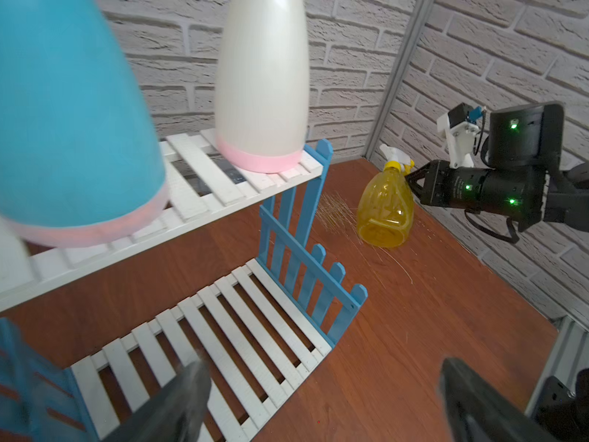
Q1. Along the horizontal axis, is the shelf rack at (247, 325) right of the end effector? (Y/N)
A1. N.

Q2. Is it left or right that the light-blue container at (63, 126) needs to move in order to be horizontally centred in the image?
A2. Right.

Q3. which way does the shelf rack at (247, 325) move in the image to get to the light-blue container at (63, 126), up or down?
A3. Up.

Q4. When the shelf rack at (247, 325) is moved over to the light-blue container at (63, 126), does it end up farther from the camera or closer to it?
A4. Closer.

